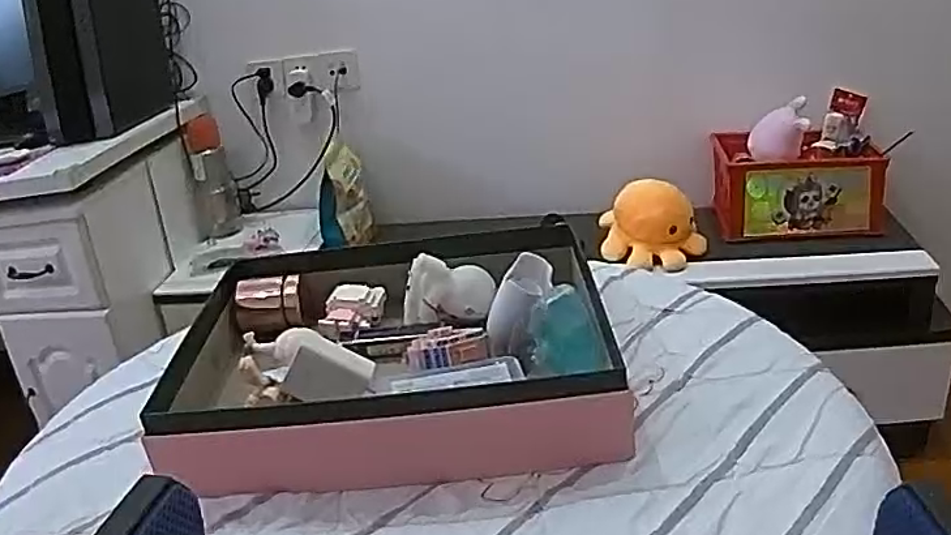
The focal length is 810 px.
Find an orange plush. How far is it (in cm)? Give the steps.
Position in the image: (650, 223)
Endpoints: (599, 225), (697, 225)
Size in the image = 697 - 599 = 98 px
Actual size ≈ 18.0 cm
Depth = focal length × actual size / size in the image = 810 × 18.0 / 98 = 148.8 cm
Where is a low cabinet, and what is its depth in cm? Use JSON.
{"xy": [823, 279], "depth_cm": 134.5}
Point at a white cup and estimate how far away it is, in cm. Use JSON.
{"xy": [519, 295], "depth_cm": 54.2}
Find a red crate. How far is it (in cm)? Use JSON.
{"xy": [800, 184], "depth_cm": 145.9}
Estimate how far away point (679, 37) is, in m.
1.581
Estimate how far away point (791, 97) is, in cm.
161.4
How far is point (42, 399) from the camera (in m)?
1.368
